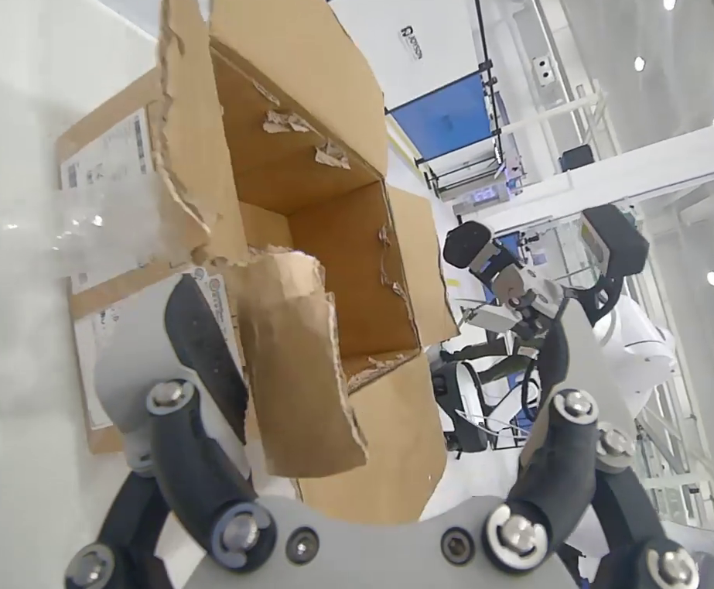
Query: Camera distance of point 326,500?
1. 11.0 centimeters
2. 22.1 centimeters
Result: 2
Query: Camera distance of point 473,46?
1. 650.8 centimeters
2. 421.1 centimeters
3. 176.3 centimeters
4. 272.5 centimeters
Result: 4
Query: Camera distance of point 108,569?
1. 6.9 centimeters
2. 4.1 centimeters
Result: 1
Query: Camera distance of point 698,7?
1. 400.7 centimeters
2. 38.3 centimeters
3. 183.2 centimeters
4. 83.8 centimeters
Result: 1
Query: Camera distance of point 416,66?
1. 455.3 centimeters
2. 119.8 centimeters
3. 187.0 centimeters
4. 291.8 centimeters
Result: 4
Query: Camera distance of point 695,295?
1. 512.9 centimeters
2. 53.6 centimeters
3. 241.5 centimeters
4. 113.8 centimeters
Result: 1
